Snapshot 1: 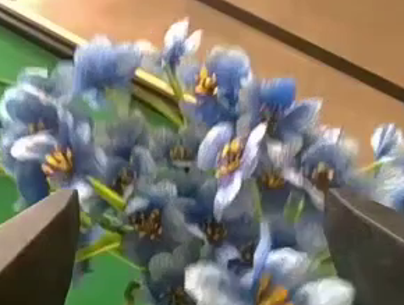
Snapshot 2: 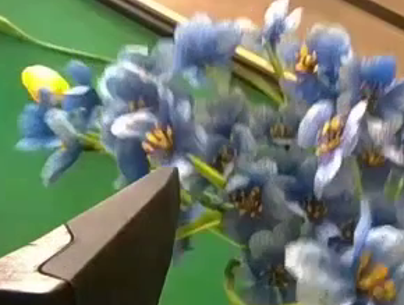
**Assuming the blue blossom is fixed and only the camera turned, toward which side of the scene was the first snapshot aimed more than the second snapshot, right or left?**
right

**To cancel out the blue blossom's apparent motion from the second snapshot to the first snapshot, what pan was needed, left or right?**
left

